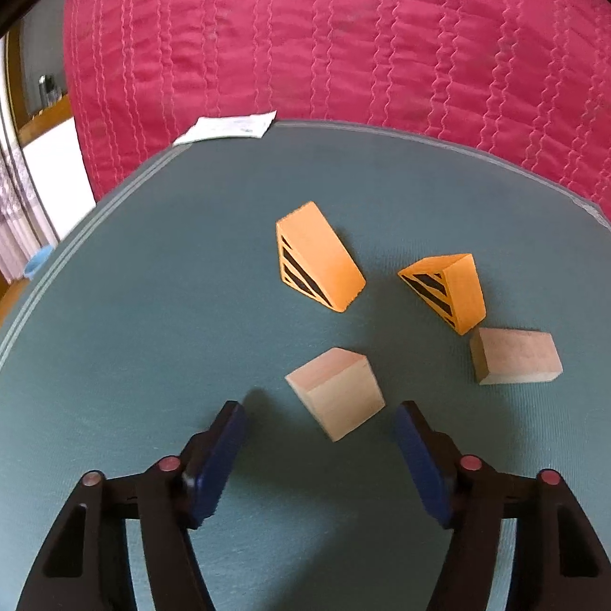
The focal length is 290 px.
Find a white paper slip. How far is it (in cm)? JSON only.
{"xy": [231, 126], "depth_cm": 35.5}
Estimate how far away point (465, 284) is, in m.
0.15
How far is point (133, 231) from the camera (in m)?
0.21
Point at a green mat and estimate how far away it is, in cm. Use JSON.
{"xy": [131, 328], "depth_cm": 15.1}
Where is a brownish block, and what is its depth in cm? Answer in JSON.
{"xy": [516, 355], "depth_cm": 13.1}
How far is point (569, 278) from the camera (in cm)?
19.7
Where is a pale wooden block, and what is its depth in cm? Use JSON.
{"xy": [335, 393], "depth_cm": 11.4}
